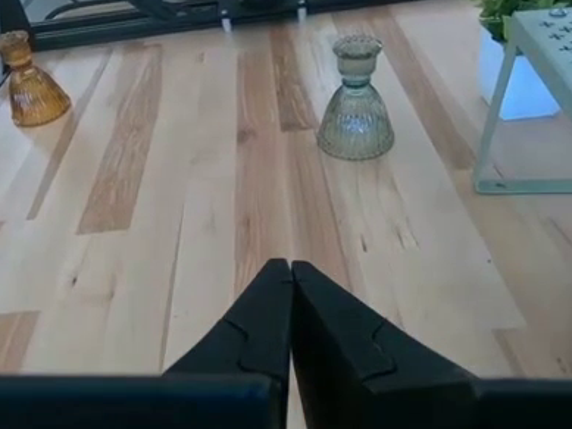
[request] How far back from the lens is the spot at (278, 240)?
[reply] 359 millimetres.
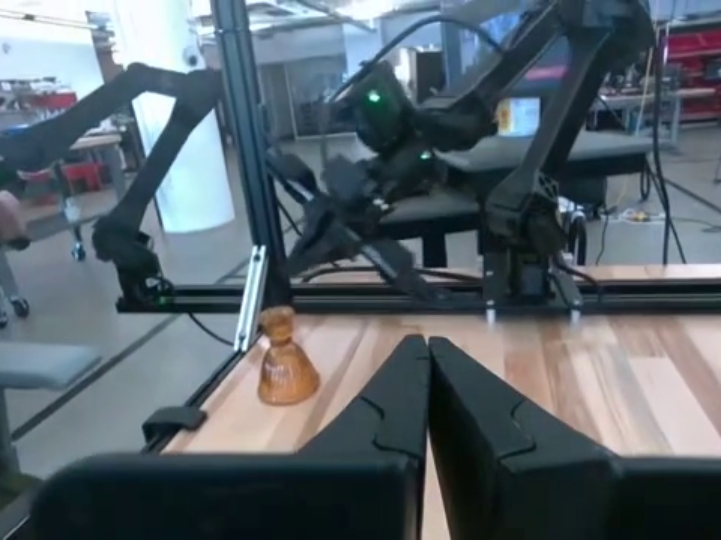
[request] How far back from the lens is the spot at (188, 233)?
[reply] 4002 millimetres.
